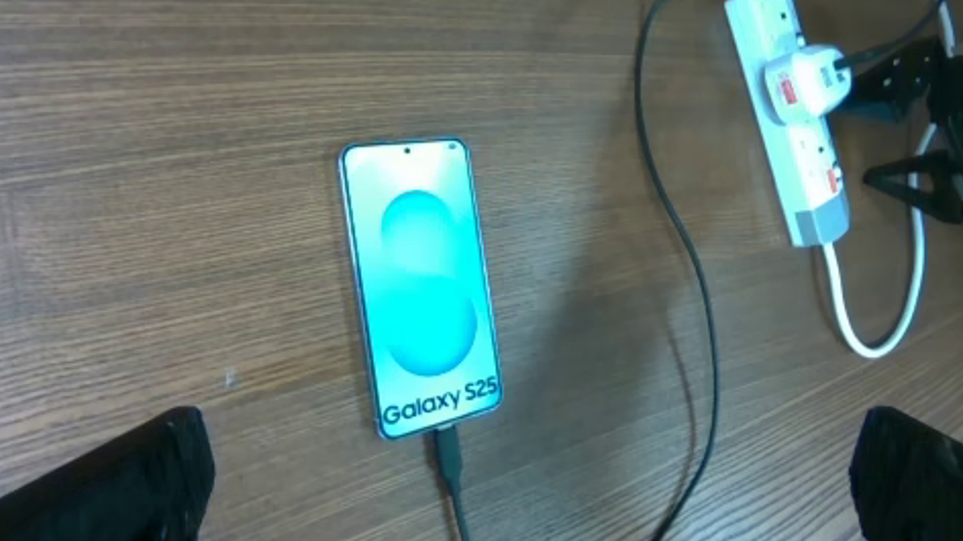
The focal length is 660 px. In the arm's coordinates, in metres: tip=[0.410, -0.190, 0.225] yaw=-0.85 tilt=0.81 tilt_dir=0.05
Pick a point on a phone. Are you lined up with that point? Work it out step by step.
Phone: at (407, 178)
Spot straight below the gripper: (238, 346)
Error right in the picture ≈ 0.073 m
Error up in the picture ≈ 0.083 m
Picture right, in the arm's axes = (cos(yaw), sin(yaw)) = (cos(-0.85), sin(-0.85)) = (0.660, -0.751)
Picture up, in the arm's axes = (-sin(yaw), cos(yaw)) = (0.751, 0.660)
Move = error right × picture right + error up × picture up = 0.073 × (0.660, -0.751) + 0.083 × (0.751, 0.660) = (0.111, 0.000) m
New position = tip + move = (0.410, -0.190) + (0.111, 0.000) = (0.521, -0.190) m
Length of the move = √(0.111² + 0.000²) = 0.111 m
Lined up (within 0.02 m)? 0.111 ≥ 0.02, so no
